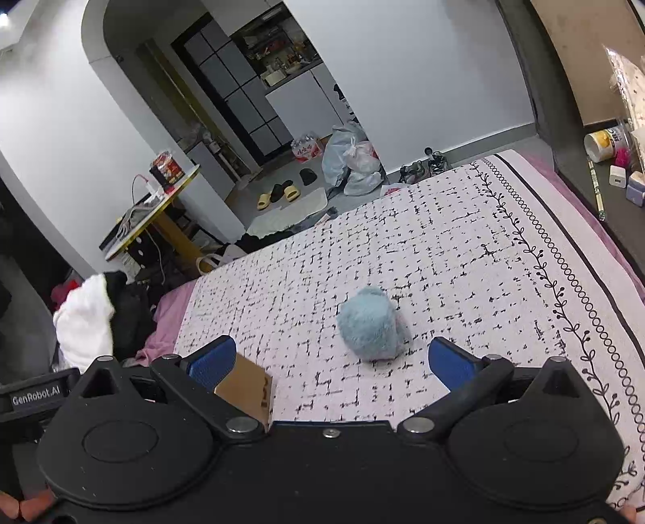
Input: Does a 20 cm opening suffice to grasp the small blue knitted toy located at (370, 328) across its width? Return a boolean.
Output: True
